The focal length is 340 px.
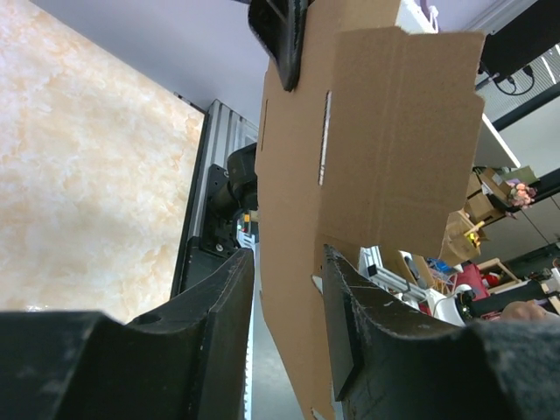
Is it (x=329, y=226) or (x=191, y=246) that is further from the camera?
(x=191, y=246)

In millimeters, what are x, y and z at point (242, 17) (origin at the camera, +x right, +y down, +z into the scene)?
(-83, -383, 675)

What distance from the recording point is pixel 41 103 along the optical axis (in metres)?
0.49

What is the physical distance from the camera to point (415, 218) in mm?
121

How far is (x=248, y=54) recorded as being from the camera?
73.7cm

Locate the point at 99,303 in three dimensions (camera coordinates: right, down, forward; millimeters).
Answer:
(-227, 114, 416)

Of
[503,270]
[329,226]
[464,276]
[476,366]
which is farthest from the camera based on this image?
[503,270]

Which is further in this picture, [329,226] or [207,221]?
[207,221]

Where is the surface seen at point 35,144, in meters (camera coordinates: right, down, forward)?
(-0.336, -0.089, 0.455)

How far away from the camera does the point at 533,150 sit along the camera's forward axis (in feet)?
12.78

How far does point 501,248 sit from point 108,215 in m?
4.59

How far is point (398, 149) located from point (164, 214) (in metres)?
0.49

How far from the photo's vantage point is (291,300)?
0.624 ft

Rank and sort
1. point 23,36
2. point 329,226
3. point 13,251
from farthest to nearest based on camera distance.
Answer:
point 23,36 > point 13,251 > point 329,226

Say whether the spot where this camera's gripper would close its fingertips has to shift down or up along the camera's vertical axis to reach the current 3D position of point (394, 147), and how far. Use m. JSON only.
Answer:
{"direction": "up", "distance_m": 0.042}

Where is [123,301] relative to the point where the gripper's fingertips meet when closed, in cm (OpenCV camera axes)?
(-20.8, 9.8, 28.8)

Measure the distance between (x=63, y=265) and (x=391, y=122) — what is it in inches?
16.89

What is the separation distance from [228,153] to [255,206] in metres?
0.23

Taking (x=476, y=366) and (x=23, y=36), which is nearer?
(x=476, y=366)

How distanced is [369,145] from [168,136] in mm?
587

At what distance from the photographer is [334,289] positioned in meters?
0.10

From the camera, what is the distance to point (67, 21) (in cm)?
60.9

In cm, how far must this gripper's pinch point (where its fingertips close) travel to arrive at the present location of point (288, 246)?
4.7

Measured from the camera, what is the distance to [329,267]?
0.393ft

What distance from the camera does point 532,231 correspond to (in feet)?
12.65

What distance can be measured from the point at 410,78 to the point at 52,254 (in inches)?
17.46

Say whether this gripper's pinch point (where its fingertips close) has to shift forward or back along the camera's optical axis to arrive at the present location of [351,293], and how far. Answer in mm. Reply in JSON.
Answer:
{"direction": "back", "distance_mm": 58}
